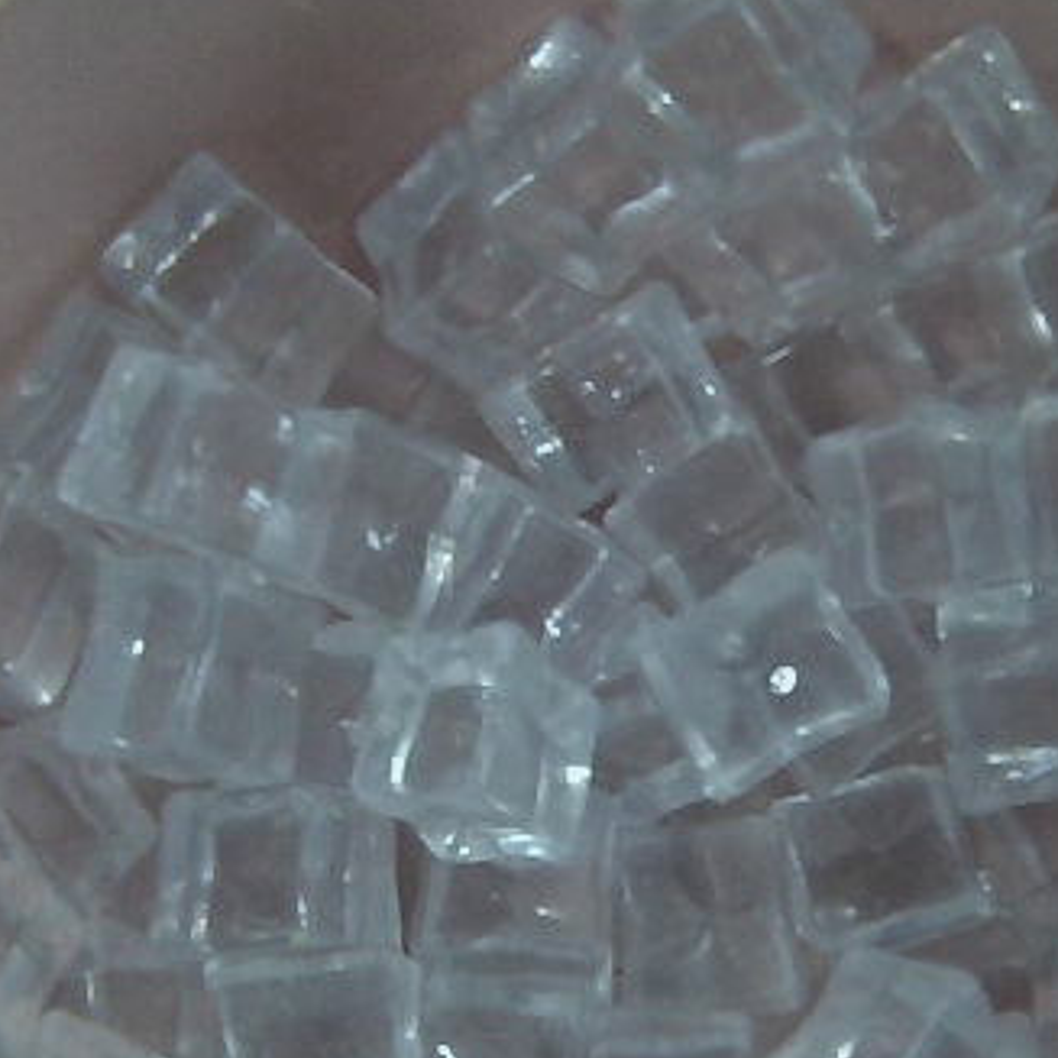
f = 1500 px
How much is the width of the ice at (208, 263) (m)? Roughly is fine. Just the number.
0.02
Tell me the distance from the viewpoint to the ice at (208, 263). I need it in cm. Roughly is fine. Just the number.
18
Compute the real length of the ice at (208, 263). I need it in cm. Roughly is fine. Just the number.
3
